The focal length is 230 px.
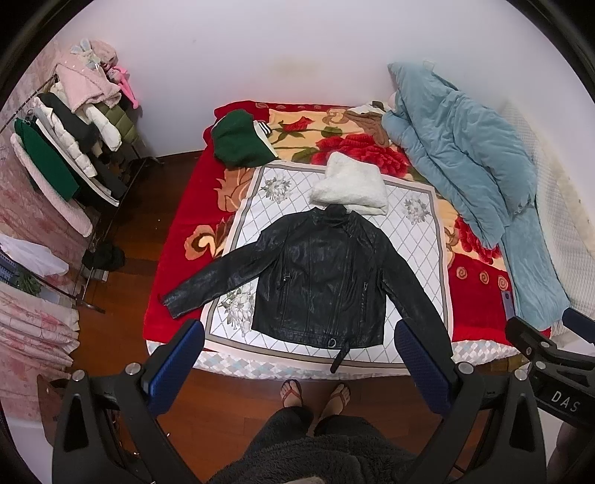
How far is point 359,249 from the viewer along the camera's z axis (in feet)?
2.48

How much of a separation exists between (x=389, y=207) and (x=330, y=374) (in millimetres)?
651

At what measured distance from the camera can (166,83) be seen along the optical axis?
1095mm

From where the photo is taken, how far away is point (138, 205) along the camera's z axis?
1572mm

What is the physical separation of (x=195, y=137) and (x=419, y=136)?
163.0 cm

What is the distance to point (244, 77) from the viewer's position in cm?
111.2

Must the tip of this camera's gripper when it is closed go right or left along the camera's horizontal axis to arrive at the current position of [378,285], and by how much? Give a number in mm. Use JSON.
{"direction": "right", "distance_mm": 269}

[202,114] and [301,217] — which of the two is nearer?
[301,217]

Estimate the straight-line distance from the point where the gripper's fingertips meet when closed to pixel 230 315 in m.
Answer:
0.60

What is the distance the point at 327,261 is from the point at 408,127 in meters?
0.83

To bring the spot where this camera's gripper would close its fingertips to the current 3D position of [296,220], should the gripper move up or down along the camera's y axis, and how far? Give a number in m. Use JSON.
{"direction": "up", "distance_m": 0.153}

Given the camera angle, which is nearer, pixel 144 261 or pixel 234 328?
pixel 234 328

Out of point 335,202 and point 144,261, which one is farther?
point 144,261

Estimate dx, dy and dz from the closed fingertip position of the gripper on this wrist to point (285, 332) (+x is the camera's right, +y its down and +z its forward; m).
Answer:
(-0.027, 0.197, 0.511)

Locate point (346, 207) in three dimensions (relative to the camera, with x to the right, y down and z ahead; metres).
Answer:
(0.191, -0.167, 0.823)

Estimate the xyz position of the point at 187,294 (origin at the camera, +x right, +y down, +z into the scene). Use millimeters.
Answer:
(-356, 139, 701)

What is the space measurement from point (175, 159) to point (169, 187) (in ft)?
1.23

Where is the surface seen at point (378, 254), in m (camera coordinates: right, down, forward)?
(0.282, 0.004, 0.741)

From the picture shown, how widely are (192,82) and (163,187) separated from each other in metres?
0.89

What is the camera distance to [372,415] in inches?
35.27

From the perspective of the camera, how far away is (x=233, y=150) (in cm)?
93.8

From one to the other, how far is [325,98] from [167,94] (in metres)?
1.14

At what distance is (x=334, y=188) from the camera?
0.81m

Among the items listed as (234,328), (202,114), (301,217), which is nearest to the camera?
(234,328)

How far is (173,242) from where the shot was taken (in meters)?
0.83

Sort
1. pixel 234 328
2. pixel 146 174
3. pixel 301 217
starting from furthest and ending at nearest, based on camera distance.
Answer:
pixel 146 174, pixel 301 217, pixel 234 328

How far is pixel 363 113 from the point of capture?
1124 mm
